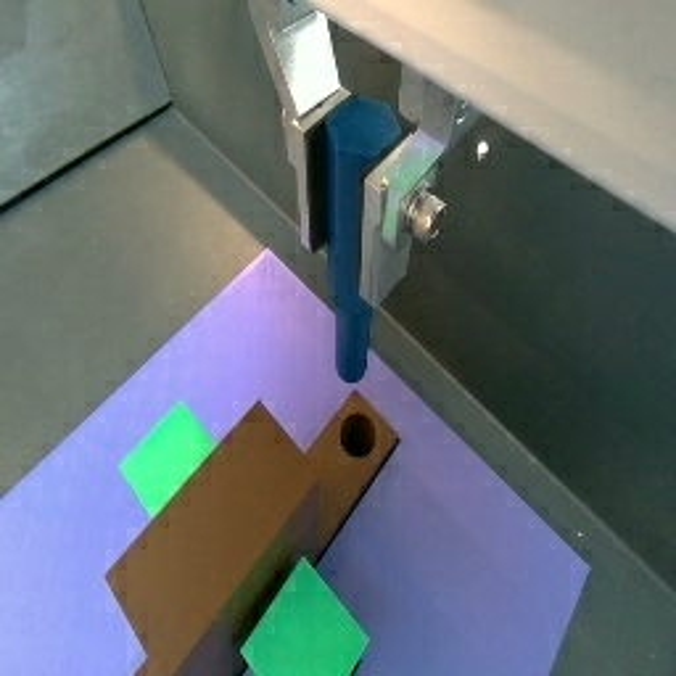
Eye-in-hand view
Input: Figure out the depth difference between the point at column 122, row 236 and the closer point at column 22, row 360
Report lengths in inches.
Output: 2.2 inches behind.
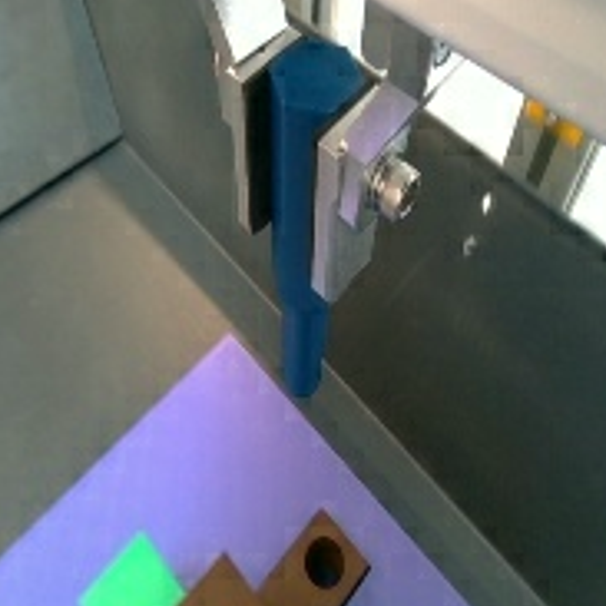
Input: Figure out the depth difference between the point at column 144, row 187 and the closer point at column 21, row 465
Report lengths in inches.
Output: 5.2 inches behind.
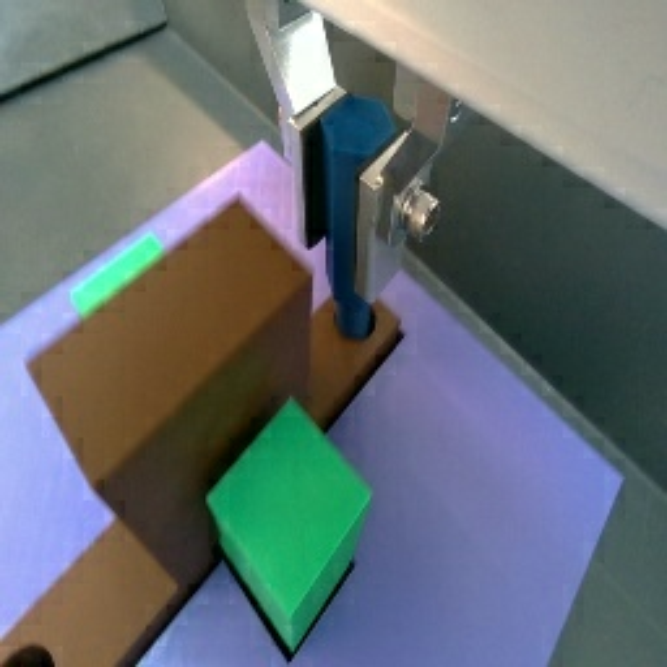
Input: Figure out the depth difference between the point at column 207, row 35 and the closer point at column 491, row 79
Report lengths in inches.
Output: 11.9 inches behind.
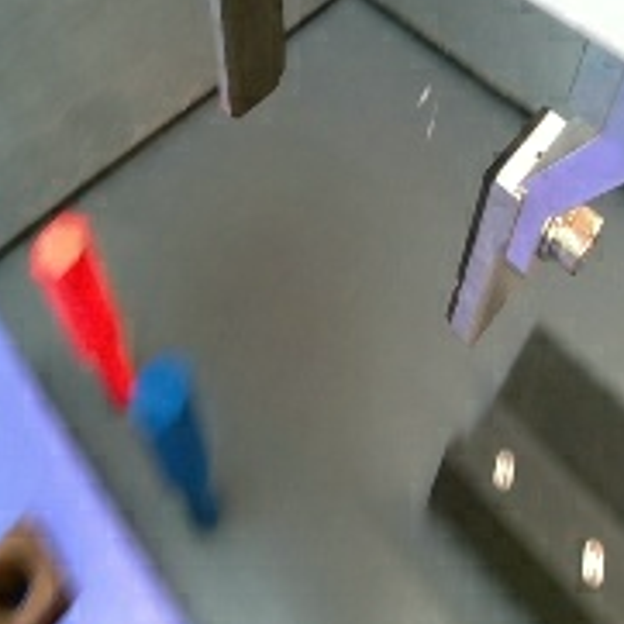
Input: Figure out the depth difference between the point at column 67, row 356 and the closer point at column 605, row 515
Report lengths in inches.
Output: 2.0 inches behind.
